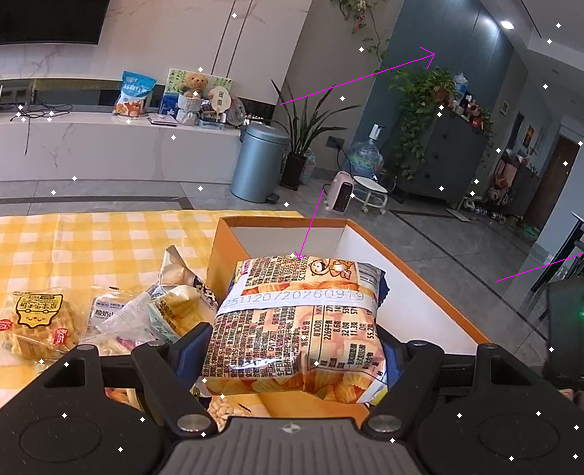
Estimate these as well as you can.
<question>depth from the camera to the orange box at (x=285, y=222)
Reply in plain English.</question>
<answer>The orange box at (x=285, y=222) has a depth from the camera of 40.3 centimetres.</answer>
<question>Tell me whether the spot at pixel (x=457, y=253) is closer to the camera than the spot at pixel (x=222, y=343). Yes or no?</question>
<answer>No.</answer>
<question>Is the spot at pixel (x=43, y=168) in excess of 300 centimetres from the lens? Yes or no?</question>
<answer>No.</answer>
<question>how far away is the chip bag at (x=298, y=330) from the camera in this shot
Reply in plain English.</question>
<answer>The chip bag at (x=298, y=330) lies at roughly 12.8 centimetres from the camera.</answer>
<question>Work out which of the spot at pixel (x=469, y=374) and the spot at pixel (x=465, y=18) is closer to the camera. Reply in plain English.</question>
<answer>Comparing how far the spot at pixel (x=469, y=374) and the spot at pixel (x=465, y=18) are from the camera, the nearer is the spot at pixel (x=469, y=374).</answer>
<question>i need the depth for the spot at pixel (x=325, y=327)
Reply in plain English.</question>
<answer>The spot at pixel (x=325, y=327) is at a depth of 12.7 centimetres.</answer>
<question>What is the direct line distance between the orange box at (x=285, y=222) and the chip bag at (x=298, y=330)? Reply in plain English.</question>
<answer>A string stretched from the orange box at (x=285, y=222) to the chip bag at (x=298, y=330) would measure 28.1 centimetres.</answer>
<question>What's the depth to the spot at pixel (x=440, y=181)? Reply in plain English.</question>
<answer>The depth of the spot at pixel (x=440, y=181) is 264.7 centimetres.</answer>
